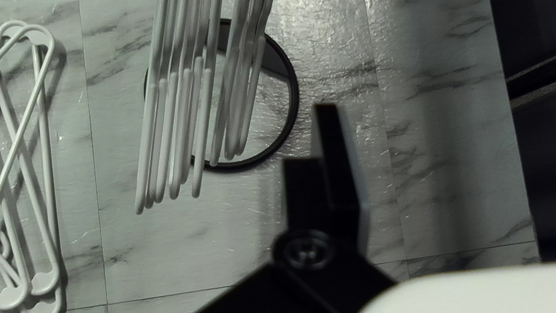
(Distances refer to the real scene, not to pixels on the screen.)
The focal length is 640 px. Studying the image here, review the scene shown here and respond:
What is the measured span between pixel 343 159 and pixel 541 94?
80.8cm

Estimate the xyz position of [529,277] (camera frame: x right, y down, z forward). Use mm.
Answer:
(30, 14, 78)

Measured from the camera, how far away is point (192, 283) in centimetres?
62.2

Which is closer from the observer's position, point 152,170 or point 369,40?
point 152,170

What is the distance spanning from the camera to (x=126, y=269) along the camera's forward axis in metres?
0.608

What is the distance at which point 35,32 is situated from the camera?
0.611 meters

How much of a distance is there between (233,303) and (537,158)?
854 millimetres

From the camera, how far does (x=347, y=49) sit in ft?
2.305

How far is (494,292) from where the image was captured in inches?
2.99

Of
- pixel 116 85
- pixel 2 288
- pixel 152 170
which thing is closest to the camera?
pixel 152 170

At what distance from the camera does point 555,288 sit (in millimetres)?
76

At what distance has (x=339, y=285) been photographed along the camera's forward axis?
97 mm

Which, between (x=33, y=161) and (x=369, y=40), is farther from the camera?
(x=369, y=40)

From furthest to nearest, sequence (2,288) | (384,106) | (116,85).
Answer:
(384,106) > (116,85) > (2,288)

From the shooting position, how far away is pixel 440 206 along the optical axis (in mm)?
700

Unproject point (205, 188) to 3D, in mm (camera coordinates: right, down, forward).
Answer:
(-73, 31, 639)

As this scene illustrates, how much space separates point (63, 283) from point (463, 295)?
57.1 centimetres

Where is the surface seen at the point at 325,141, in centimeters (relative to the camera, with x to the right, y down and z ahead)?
(0.9, -0.3, 12.7)

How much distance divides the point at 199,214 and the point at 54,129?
163mm

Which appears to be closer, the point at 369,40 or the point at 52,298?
the point at 52,298

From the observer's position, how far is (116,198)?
61.6 centimetres

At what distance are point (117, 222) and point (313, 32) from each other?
0.953ft

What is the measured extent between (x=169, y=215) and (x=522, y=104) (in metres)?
0.529
